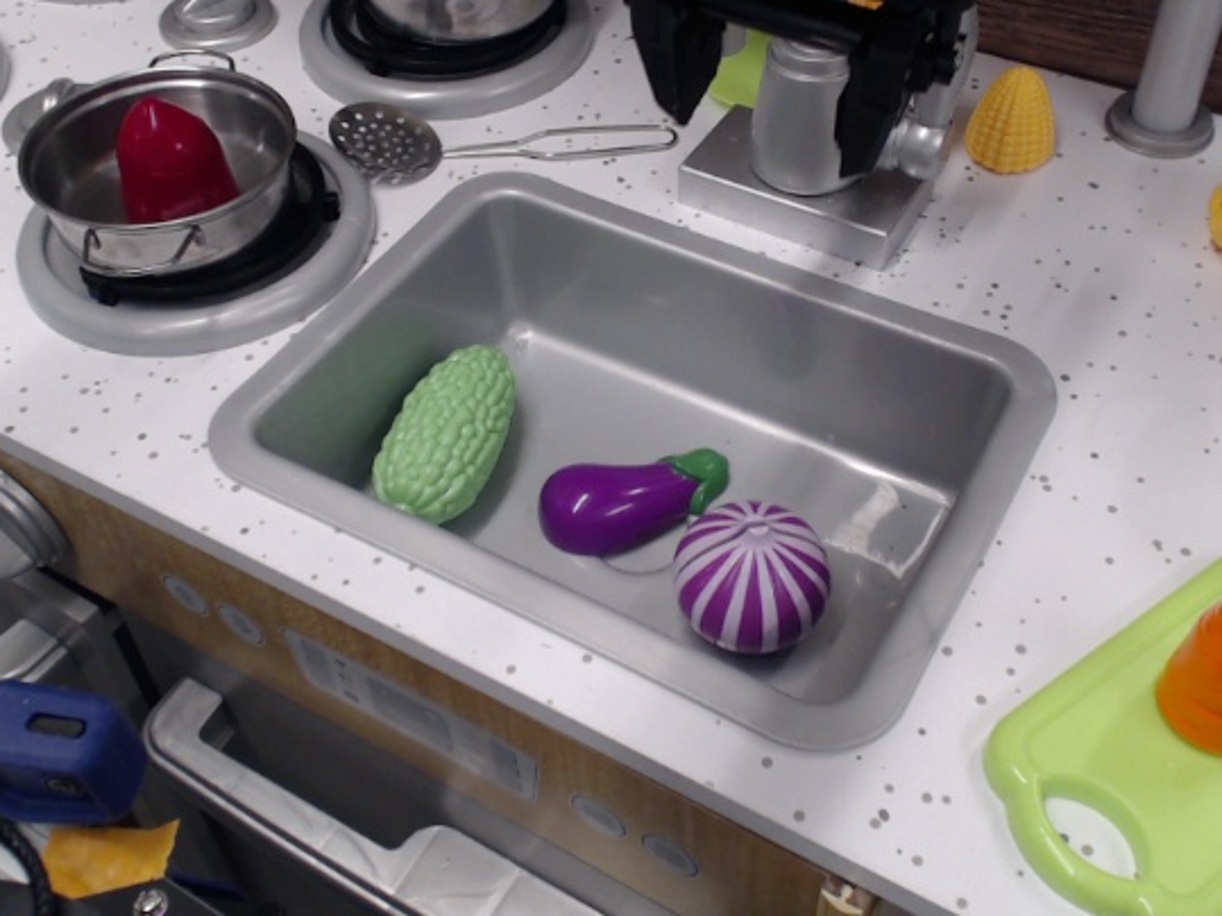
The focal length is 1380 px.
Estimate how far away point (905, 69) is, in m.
0.354
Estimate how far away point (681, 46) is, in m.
0.387
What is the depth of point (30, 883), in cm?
26.8
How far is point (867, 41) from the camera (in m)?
0.358
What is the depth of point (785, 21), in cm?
36.9
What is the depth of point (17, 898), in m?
0.266
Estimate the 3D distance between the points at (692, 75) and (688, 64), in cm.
0.7
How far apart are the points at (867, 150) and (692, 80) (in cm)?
5.9
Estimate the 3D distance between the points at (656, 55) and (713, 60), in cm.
3.1
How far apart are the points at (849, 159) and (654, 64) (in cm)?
6.2
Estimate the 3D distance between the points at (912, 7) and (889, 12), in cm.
1.2
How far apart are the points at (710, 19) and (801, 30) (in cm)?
4.1
